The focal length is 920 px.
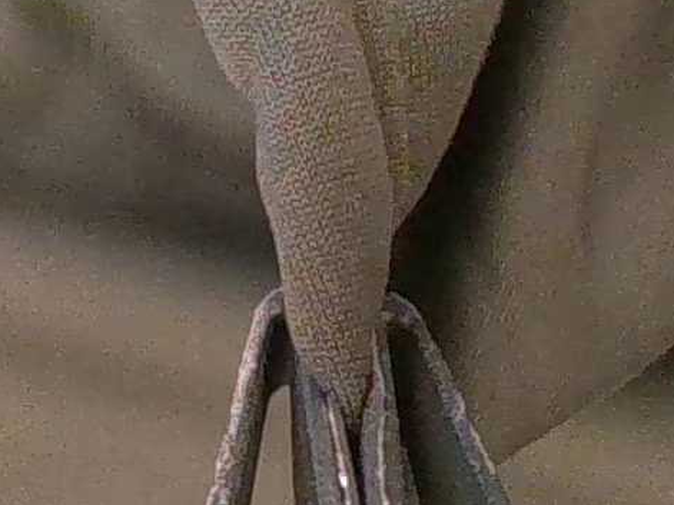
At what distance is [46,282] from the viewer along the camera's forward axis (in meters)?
0.224

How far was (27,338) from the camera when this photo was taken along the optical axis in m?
0.227

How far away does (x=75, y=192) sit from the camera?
0.229 meters

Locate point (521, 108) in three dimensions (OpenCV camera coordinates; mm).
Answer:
(36, -28, 192)

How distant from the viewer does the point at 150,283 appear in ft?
0.721

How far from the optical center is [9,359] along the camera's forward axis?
0.229 meters

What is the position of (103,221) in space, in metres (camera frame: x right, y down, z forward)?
(-0.057, -0.008, 0.225)

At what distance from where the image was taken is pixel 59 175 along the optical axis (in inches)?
9.10

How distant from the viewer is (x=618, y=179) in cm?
20.7

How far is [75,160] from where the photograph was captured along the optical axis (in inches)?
9.11

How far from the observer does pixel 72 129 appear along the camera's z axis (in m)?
0.232

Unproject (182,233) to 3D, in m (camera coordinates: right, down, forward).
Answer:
(-0.038, -0.004, 0.223)
